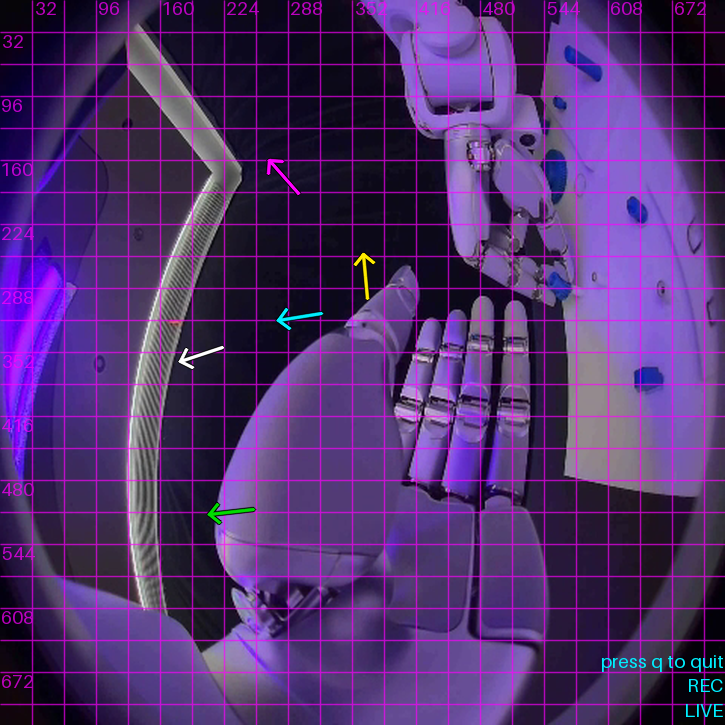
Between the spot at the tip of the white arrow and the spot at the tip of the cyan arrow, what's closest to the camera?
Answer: The spot at the tip of the cyan arrow.
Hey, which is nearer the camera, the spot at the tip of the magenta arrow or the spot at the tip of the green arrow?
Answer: The spot at the tip of the green arrow.
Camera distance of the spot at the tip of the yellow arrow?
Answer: 30.3 in.
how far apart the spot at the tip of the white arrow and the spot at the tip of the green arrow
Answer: 28.9 in.
